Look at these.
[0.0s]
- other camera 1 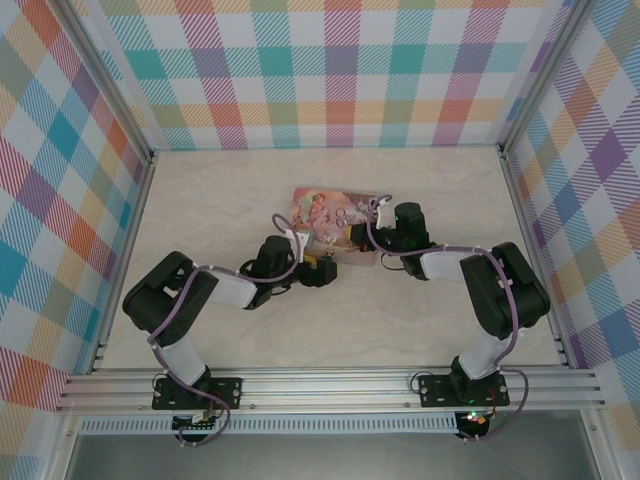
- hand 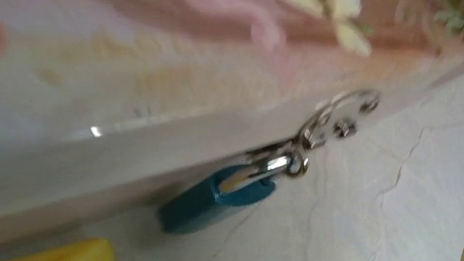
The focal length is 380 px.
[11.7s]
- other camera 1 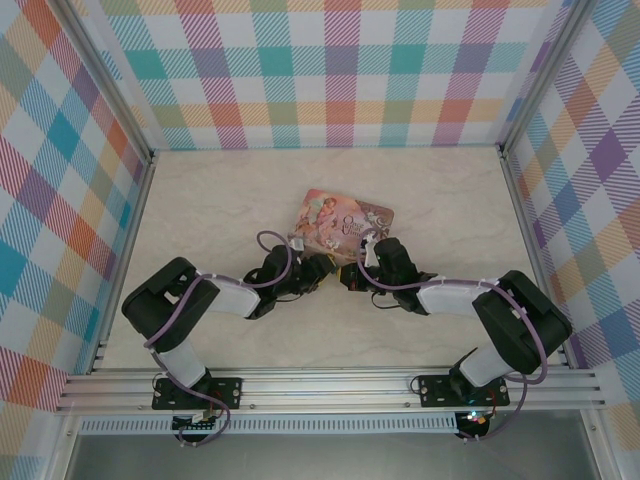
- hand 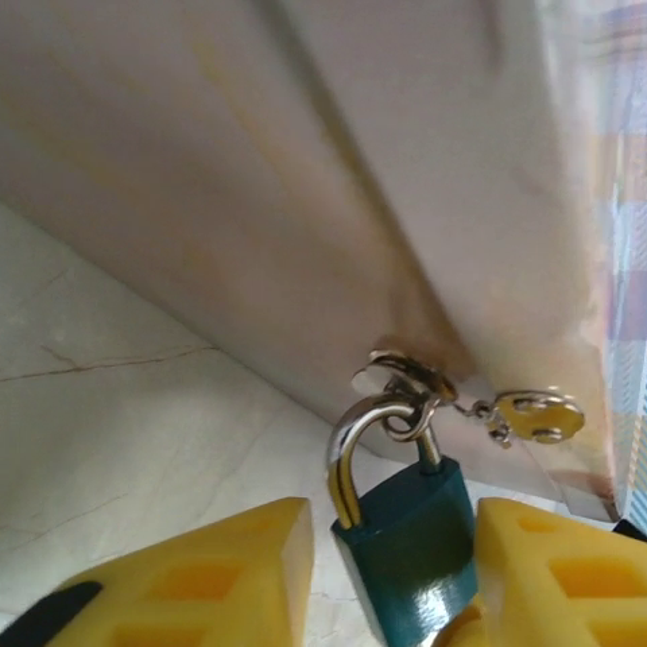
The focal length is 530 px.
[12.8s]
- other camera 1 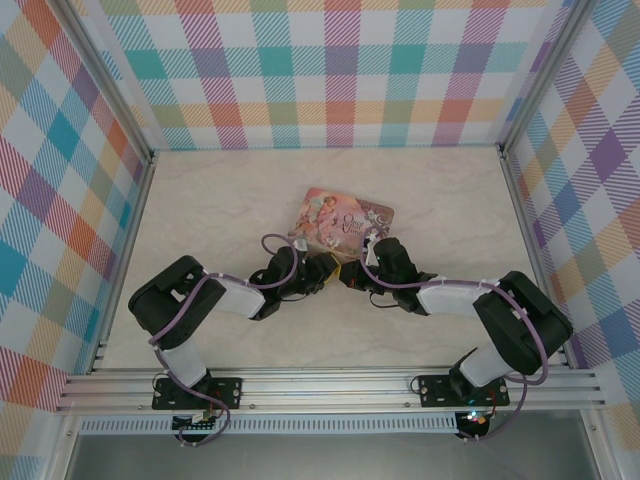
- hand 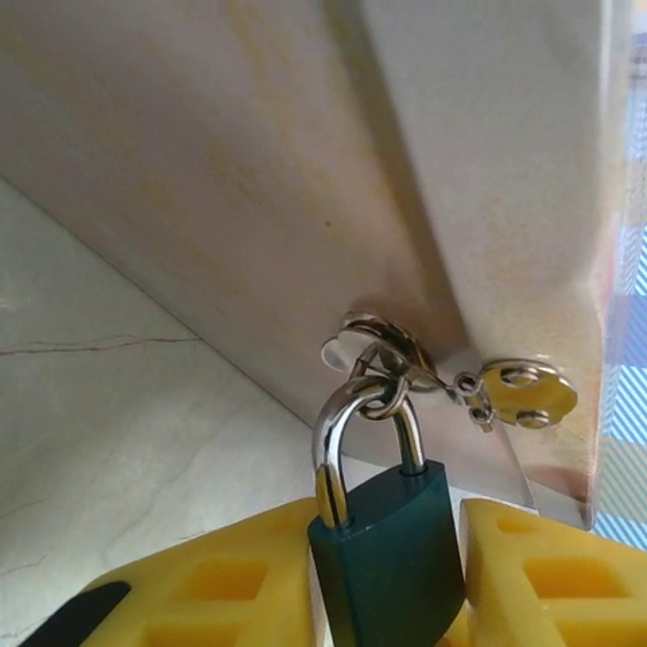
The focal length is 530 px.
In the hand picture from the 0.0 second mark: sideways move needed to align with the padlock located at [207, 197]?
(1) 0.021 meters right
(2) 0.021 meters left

2

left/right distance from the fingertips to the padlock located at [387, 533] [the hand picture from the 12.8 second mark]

0.001 meters left

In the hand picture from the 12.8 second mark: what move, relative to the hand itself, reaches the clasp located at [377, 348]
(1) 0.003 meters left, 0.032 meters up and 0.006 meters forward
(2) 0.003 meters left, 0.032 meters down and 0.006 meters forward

1

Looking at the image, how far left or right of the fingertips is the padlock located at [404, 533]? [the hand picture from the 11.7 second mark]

0.002 meters right

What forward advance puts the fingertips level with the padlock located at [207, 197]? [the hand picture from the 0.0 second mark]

0.011 meters

